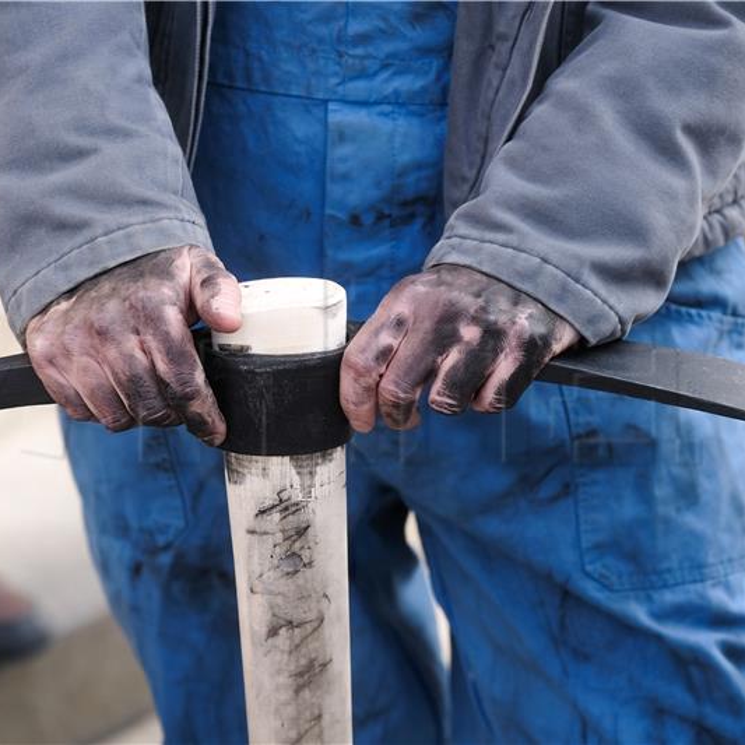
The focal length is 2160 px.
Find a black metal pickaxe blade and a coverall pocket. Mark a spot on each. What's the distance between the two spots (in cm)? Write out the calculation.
Black metal pickaxe blade: at (23, 390), depth ≈ 111.2 cm
Coverall pocket: at (668, 471), depth ≈ 127.3 cm
Difference in the image plane ≈ 36.6 cm
Depth difference = 127.3 - 111.2 = 16.1 cm
Distance = √(difference in the image plane² + depth difference²) = √(36.6² + 16.1²) = 40.0 cm
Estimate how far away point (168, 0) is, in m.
1.236
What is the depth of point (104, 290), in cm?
110.7
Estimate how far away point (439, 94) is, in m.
1.241
